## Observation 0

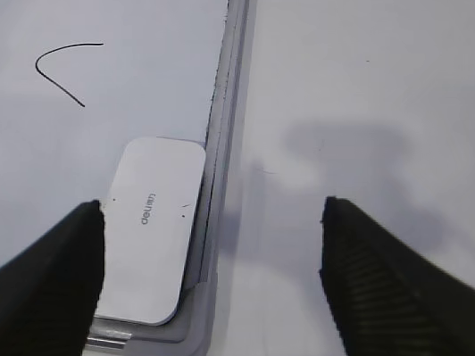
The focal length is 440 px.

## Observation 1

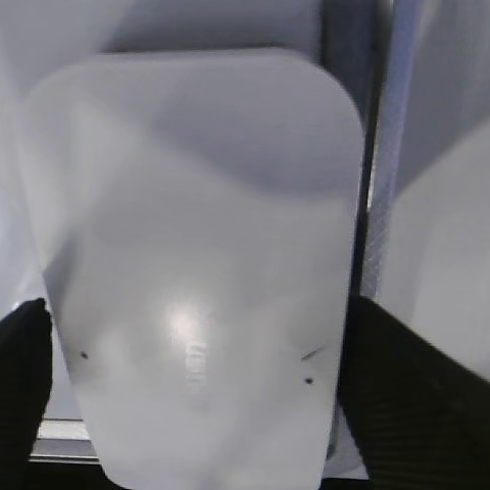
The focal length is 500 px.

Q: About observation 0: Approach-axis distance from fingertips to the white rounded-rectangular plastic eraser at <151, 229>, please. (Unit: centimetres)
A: around 14.3 cm
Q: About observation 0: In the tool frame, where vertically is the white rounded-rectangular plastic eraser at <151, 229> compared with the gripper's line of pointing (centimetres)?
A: 10.5 cm down
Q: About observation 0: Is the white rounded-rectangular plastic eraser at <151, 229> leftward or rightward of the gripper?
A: left
